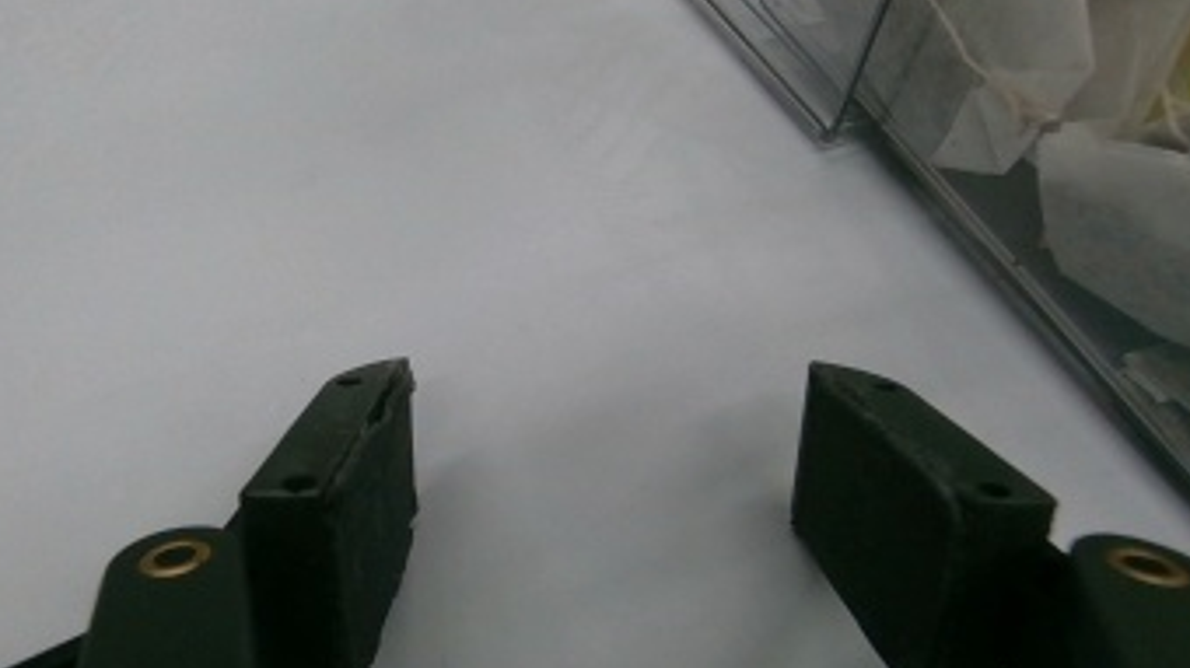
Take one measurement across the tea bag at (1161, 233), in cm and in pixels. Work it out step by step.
True size ~ 2.3 cm
Opposite edges: (1141, 320), (1180, 157)
Size in pixels = sqrt((1180 - 1141)**2 + (320 - 157)**2) = 168 px
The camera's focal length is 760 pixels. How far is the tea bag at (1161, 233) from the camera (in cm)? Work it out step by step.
Depth = focal length * true size / size in pixels = 760 * 2.3 / 168 = 10.4 cm
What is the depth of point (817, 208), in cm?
14.0
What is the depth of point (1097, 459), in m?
0.114
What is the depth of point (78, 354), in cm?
12.7
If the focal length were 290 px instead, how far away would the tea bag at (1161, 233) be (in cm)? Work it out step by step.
Depth = focal length * true size / size in pixels = 290 * 2.3 / 168 = 4.0 cm
